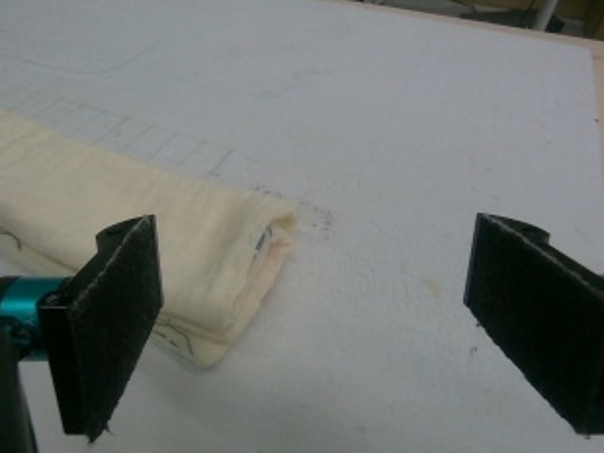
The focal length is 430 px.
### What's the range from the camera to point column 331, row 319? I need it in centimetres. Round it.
17 cm

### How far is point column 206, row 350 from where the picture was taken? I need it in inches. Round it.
6 in

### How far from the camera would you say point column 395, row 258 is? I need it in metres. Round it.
0.20 m

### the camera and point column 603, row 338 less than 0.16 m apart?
yes

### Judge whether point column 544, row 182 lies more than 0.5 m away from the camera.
no

